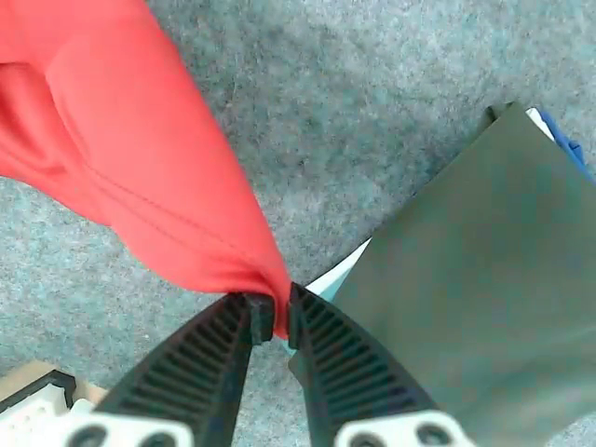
Query: How far back from the lens is point (57, 237)?
Result: 23.6cm
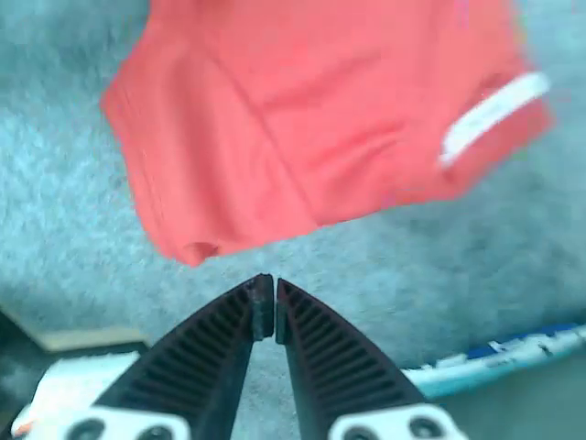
Query: How far back from the lens is point (157, 248)?
Result: 24.1cm
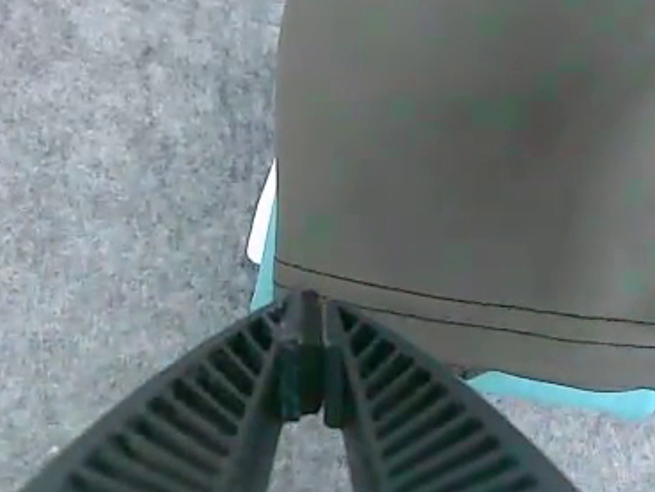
Query: How far back from the lens is point (4, 75)?
Result: 27.8cm
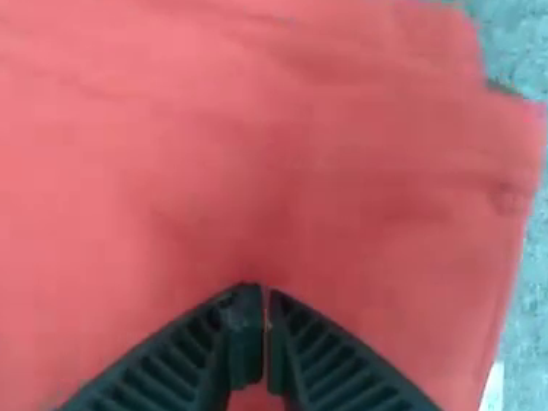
Query: How far back from the lens is point (537, 12)?
Result: 22.1cm
